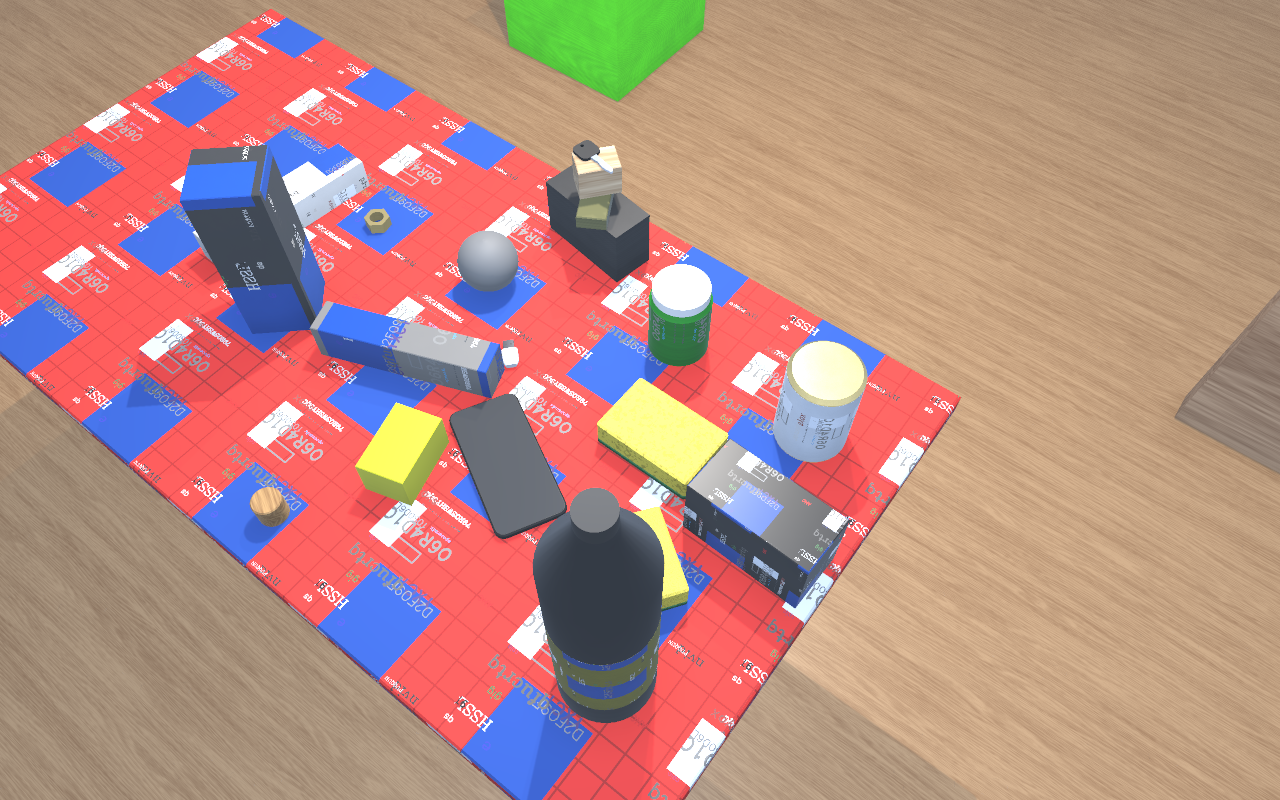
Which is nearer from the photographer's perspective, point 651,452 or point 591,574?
point 591,574

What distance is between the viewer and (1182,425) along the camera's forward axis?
1715 millimetres

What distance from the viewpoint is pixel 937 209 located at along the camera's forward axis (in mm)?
2008

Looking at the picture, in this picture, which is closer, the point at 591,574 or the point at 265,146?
the point at 591,574

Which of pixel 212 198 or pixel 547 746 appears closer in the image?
pixel 547 746

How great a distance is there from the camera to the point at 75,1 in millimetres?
2385

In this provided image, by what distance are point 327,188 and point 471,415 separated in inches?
13.92

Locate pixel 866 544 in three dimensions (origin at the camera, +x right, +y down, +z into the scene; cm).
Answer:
(37.8, 24.1, 158.2)

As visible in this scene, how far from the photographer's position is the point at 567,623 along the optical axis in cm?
61.6

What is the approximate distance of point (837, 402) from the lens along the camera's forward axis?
852 mm

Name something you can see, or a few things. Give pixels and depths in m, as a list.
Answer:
- block (597, 244): 1.049 m
- phone (507, 466): 0.928 m

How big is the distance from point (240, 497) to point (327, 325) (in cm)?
19.1

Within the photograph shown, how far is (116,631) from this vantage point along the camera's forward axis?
58.71 inches

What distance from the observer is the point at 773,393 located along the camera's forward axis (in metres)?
0.988

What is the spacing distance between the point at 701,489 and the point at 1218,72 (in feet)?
6.990

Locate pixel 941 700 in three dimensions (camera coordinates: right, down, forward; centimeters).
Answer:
(45.8, 45.6, 144.1)

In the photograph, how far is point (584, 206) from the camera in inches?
39.78

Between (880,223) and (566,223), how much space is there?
109.4cm
